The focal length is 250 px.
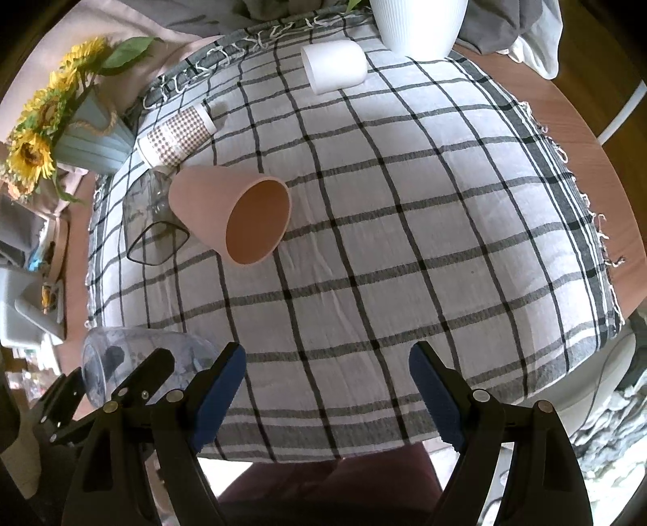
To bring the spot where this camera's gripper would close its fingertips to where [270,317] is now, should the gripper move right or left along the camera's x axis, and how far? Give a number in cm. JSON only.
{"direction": "left", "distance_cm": 4.9}

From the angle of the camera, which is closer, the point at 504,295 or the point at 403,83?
the point at 504,295

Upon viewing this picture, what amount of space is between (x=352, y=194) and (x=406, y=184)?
50 millimetres

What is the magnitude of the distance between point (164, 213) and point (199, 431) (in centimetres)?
21.0

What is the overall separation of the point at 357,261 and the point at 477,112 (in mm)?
232

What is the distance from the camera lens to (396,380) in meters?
0.178

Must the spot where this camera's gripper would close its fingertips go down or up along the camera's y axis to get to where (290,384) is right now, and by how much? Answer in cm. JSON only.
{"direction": "down", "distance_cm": 5.3}

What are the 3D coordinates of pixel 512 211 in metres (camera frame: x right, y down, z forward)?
(0.173, -0.062, 0.179)

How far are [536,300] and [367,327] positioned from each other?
157 mm

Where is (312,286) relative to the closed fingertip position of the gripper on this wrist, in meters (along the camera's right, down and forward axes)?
(-0.013, -0.029, 0.074)

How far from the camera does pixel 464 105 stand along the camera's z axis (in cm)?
20.4

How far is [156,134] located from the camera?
20.4 cm

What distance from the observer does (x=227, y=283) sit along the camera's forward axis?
0.219 m

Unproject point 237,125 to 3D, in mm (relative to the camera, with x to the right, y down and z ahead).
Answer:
(-112, -190, 255)

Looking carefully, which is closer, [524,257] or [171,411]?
[171,411]

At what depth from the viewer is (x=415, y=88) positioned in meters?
0.220

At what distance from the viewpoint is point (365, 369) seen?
18.4cm

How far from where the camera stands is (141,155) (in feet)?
0.669

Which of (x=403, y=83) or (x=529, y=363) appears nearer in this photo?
(x=529, y=363)

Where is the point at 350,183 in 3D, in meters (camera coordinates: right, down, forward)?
(0.021, -0.084, 0.212)

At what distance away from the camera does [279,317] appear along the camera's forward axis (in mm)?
204

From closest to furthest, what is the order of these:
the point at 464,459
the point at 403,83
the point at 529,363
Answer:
the point at 464,459, the point at 529,363, the point at 403,83

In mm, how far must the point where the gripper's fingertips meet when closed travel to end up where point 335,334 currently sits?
64

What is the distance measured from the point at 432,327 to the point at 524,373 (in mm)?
103

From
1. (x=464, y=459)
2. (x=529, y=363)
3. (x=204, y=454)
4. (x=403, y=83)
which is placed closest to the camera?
(x=464, y=459)

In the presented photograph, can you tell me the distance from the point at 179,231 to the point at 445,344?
0.287 meters

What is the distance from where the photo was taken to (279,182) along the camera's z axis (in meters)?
0.175
